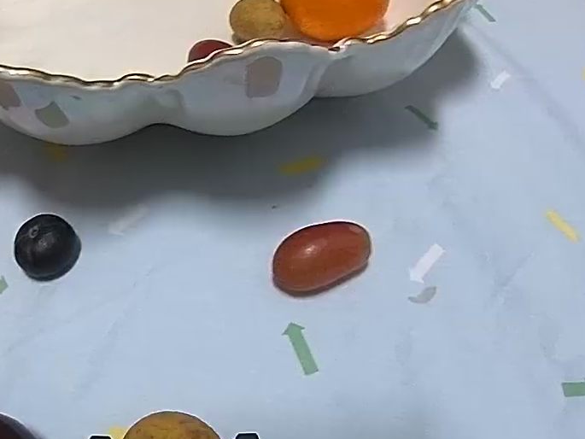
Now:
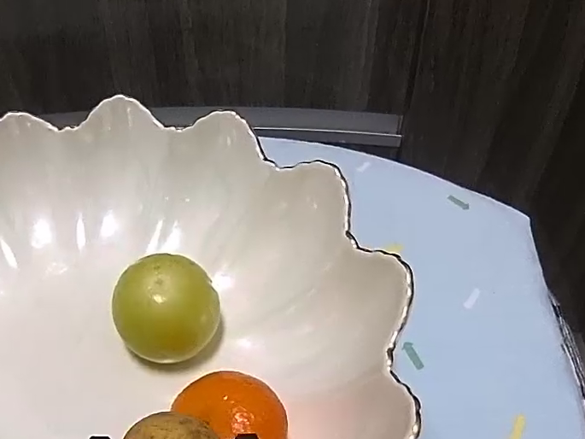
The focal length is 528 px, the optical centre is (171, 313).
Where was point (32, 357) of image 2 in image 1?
out of view
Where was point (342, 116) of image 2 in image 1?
out of view
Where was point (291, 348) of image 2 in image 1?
out of view
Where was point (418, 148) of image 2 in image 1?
out of view
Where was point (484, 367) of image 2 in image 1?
[549, 33]
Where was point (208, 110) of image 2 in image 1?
out of view
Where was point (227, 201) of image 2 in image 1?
out of view
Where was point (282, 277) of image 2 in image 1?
out of view
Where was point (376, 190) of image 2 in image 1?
out of view
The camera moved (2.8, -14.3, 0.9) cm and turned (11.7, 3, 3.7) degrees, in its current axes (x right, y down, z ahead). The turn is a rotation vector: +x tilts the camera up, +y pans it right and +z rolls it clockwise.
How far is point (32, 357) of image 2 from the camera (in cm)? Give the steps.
Same point in image 1: out of view, so can't triangulate
Depth by eye ≈ 25.7 cm
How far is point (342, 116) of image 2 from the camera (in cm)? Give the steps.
Same point in image 1: out of view, so can't triangulate
Depth by eye ≈ 45.7 cm
